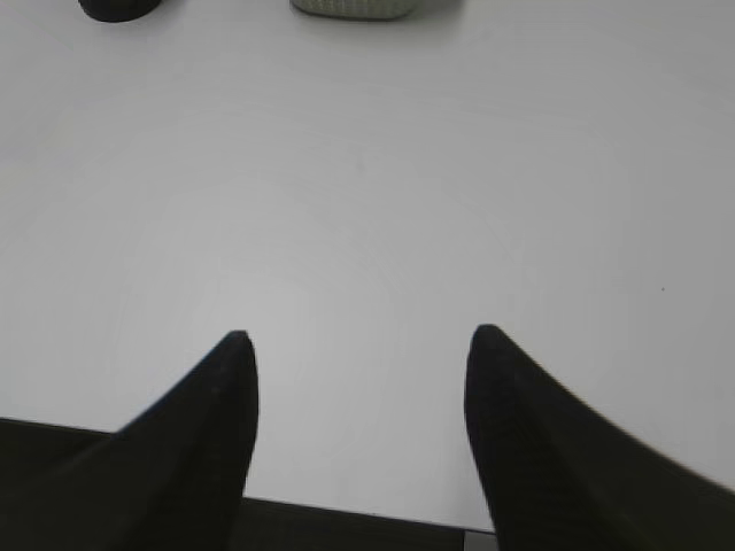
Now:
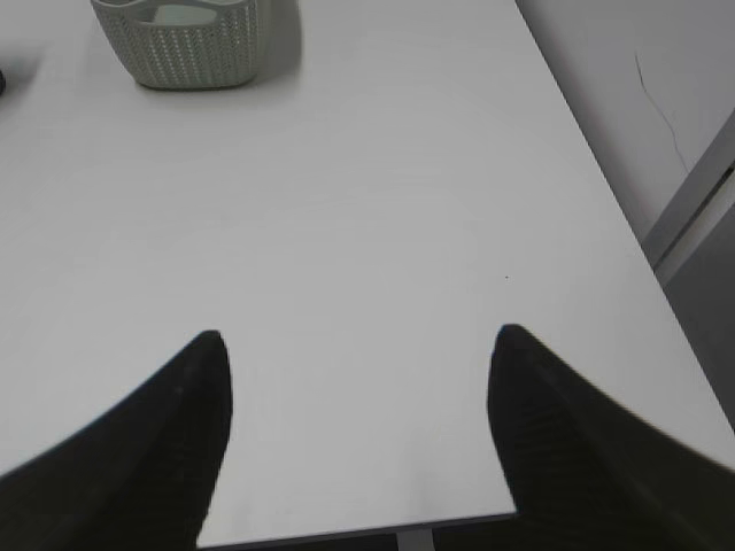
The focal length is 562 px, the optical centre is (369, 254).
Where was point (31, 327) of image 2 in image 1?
[172, 251]
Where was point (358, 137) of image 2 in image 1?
[516, 94]
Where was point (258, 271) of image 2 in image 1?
[389, 232]
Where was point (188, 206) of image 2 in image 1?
[328, 149]
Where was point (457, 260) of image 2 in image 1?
[606, 256]
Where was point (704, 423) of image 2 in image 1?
out of view
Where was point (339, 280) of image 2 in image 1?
[471, 256]
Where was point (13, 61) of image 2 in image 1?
out of view
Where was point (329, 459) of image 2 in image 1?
[434, 444]
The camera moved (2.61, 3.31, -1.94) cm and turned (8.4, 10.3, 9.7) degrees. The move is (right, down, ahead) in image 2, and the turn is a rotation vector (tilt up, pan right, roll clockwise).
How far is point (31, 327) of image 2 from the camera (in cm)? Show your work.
Same point in image 1: (172, 251)
Lens distortion: small
Corrected for the turn = (172, 251) rotated by (-8.4, -10.3, -9.7) degrees = (56, 383)
Shift in y = 383 - 327 = 56 px
Pixels from centre = 383 - 254 = 129 px
Depth = (focal length × move down - pixels from centre × move ahead) / shift = (562 × 3.31 - 129 × (-1.94)) / 56 = (1860.22 - (-250.26)) / 56 = 2110.48 / 56 = 37.7 cm
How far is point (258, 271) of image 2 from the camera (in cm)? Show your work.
Same point in image 1: (389, 232)
Lens distortion: small
Corrected for the turn = (389, 232) rotated by (-8.4, -10.3, -9.7) degrees = (291, 320)
Shift in y = 320 - 271 = 49 px
Pixels from centre = 320 - 254 = 66 px
Depth = (focal length × move down - pixels from centre × move ahead) / shift = (562 × 3.31 - 66 × (-1.94)) / 49 = (1860.22 - (-128.04)) / 49 = 1988.26 / 49 = 40.6 cm
